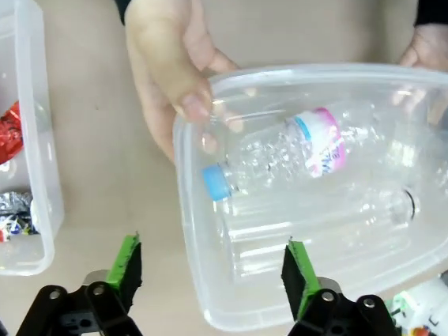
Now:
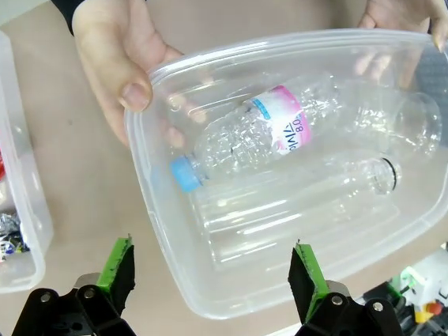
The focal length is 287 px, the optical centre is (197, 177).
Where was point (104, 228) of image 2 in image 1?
[117, 219]
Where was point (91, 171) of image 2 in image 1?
[112, 160]
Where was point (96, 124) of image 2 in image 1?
[124, 113]
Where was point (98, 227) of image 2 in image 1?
[111, 217]
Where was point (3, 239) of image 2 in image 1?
[10, 218]
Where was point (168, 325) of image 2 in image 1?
[167, 321]
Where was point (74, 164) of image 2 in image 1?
[95, 151]
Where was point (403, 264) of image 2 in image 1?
[400, 288]
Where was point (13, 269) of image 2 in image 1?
[18, 251]
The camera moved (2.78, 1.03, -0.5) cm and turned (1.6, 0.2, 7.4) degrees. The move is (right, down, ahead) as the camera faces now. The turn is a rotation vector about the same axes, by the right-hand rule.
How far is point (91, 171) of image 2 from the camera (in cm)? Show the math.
Match in image 1: (112, 160)
Lens distortion: too large to triangulate
Estimated depth: about 35.1 cm
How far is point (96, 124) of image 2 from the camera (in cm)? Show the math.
Match in image 1: (124, 113)
Lens distortion: too large to triangulate
Estimated depth: about 33.8 cm
